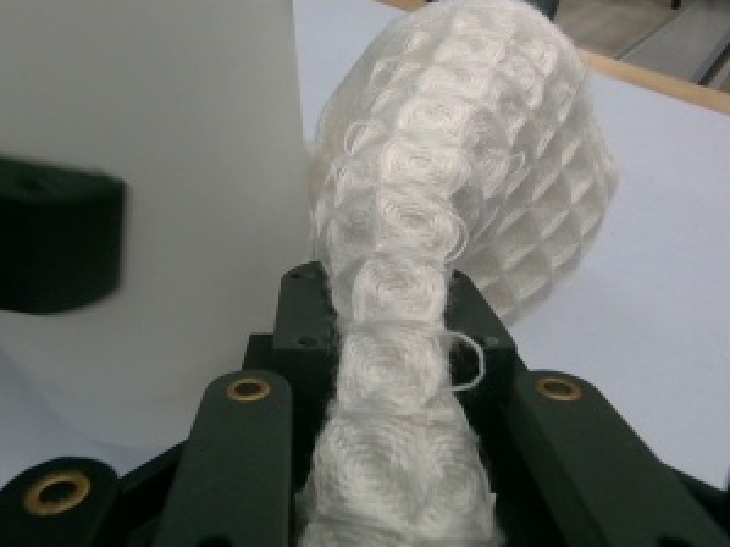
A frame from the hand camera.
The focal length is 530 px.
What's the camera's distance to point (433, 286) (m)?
Point (433, 286) sits about 0.081 metres away.
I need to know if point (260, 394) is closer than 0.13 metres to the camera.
Yes
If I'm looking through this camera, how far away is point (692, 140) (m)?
Roughly 0.325 metres from the viewpoint.
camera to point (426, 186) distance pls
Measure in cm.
Around 9.0 centimetres.
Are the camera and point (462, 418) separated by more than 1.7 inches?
Yes
